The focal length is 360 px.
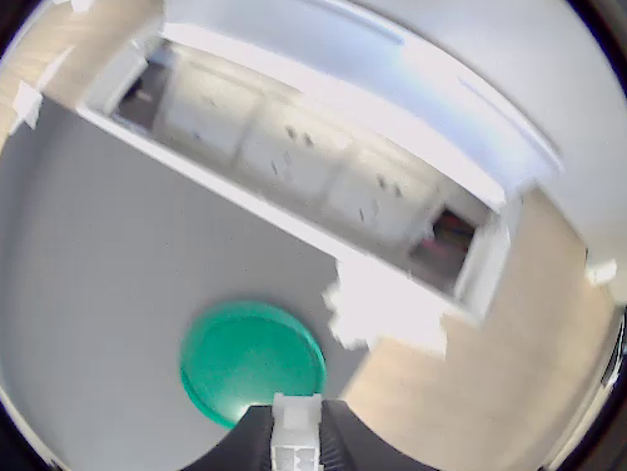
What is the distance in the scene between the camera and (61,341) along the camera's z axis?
0.555ft

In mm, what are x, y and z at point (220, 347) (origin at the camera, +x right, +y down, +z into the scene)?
(-52, 64, 188)

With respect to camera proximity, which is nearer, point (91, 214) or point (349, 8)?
point (349, 8)

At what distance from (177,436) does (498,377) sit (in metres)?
0.244

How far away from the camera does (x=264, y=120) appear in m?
0.297

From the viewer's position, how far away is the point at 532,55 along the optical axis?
10.9 centimetres

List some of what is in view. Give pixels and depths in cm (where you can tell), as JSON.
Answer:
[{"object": "green lid", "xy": [252, 361], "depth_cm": 19.0}, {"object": "small white terminal", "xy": [294, 460]}]

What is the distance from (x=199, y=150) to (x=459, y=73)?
0.823ft

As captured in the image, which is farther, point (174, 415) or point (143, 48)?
point (143, 48)

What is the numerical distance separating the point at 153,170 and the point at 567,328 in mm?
386

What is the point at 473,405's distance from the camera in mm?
210

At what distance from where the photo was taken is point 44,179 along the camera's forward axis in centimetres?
17.8

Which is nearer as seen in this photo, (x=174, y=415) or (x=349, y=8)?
(x=349, y=8)

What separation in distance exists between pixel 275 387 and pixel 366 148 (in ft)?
0.683

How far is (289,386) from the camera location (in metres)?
0.191

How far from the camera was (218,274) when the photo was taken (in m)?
0.194

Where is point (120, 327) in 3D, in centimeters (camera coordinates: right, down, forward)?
(-12.0, 5.9, 18.0)

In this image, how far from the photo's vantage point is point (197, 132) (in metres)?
0.310
